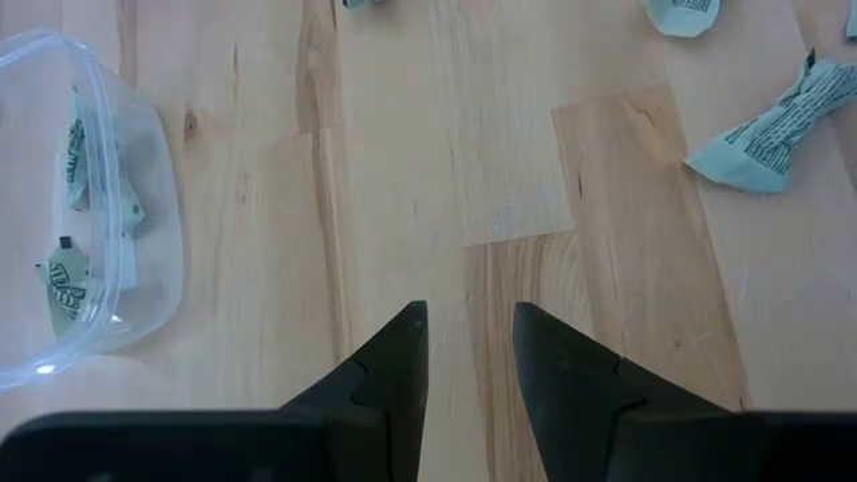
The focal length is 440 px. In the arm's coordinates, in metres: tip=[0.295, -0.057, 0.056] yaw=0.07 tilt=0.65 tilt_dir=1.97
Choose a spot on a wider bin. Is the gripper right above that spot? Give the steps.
Wider bin: pixel (81, 216)
Going straight down, the gripper lands at: (494, 333)
Gap right in the image ≈ -0.209 m
Gap up in the image ≈ 0.063 m
Image right, in the arm's axes = (cos(yaw), sin(yaw)) = (cos(0.07), sin(0.07)) = (0.998, 0.070)
Image up, in the arm's axes = (-sin(yaw), cos(yaw)) = (-0.070, 0.998)
Move = gap right × image right + gap up × image up = -0.209 × (0.998, 0.070) + 0.063 × (-0.070, 0.998) = (-0.213, 0.048) m
New position = tip + move = (0.295, -0.057) + (-0.213, 0.048) = (0.082, -0.009) m
Distance to move = √((-0.213)² + 0.048²) = 0.218 m
Lined up (within 0.02 m)? 0.218 ≥ 0.02, so no
